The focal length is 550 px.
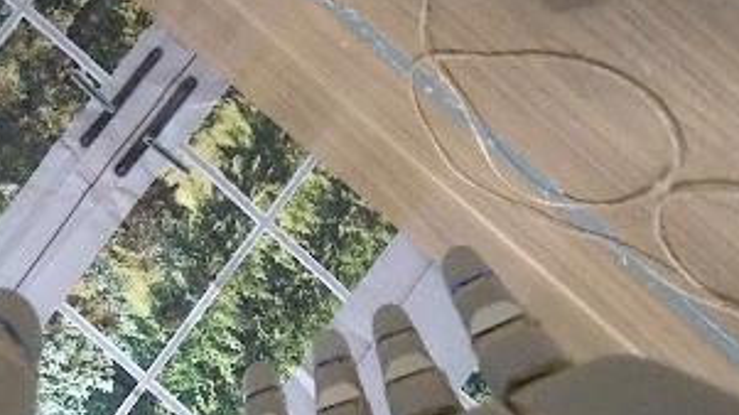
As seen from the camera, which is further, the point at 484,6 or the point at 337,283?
the point at 337,283

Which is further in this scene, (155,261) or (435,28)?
(155,261)

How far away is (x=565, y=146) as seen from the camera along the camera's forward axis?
31.1 cm

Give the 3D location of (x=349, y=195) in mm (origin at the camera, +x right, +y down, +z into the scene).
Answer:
(-26, -9, 604)

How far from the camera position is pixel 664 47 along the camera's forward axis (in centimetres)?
23.2

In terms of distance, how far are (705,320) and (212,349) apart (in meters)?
0.399

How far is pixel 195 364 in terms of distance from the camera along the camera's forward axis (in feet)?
1.743

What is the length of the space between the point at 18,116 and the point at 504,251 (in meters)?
0.489

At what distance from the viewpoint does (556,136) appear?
0.309 metres

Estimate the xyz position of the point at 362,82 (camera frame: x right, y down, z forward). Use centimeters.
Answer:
(-1.0, -7.5, 39.8)

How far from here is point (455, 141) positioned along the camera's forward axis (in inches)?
14.92

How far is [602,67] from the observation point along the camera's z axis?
0.255m

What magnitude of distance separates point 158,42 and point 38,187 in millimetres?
190

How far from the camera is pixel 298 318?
1.866 feet

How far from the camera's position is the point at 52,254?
513 millimetres

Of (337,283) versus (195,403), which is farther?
(337,283)

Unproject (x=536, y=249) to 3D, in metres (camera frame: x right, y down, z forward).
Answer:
(0.113, 0.031, 0.428)

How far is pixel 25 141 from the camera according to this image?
52.7 cm

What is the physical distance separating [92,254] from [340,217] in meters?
0.265

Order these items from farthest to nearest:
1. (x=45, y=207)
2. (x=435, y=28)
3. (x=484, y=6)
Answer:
(x=45, y=207) → (x=435, y=28) → (x=484, y=6)

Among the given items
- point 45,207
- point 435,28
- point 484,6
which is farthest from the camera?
point 45,207

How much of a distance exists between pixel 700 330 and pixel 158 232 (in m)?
0.447

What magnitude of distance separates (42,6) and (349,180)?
0.368m
